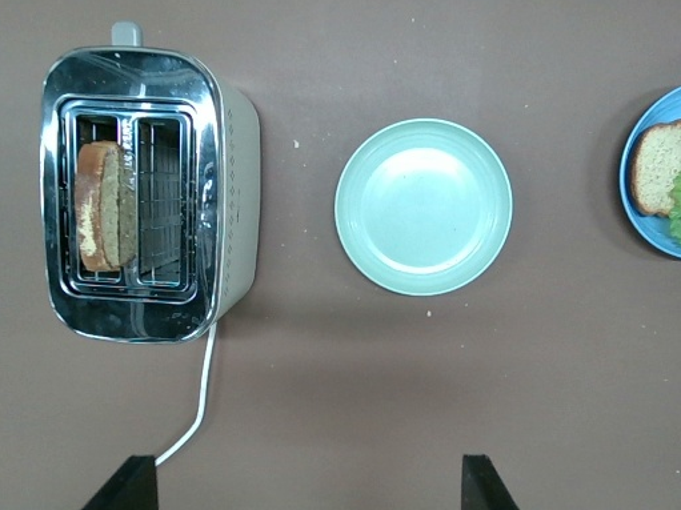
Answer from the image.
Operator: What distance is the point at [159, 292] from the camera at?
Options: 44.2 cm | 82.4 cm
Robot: 44.2 cm
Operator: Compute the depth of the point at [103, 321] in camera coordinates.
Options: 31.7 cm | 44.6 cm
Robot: 44.6 cm
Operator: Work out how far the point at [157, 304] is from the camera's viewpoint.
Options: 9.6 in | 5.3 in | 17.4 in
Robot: 17.4 in
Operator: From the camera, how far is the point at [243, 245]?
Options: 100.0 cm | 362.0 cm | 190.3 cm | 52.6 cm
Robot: 52.6 cm
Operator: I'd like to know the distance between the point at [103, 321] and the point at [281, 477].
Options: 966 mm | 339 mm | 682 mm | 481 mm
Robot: 339 mm
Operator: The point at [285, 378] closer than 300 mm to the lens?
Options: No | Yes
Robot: No
